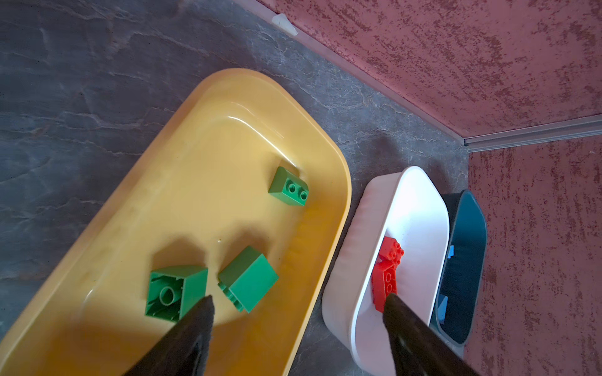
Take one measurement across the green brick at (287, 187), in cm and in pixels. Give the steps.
Physical size ≈ 4.1 cm
Opposite edges: (273, 178), (307, 199)
Size in pixels = √((307 − 273)² + (199 − 178)²) = 40 px
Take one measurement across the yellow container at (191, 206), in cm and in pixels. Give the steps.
Physical size ≈ 16.7 cm
Opposite edges: (105, 203), (296, 349)
Size in pixels = √((296 − 105)² + (349 − 203)²) = 240 px
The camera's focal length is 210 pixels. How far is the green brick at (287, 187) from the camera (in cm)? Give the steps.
Distance = focal length × physical size / size in pixels = 210 × 4.1 / 40 = 21.5 cm
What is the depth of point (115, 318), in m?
0.159
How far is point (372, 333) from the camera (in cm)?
32.0
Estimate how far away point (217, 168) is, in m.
0.203
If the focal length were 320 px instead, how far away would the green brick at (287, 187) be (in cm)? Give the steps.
Distance = focal length × physical size / size in pixels = 320 × 4.1 / 40 = 32.8 cm
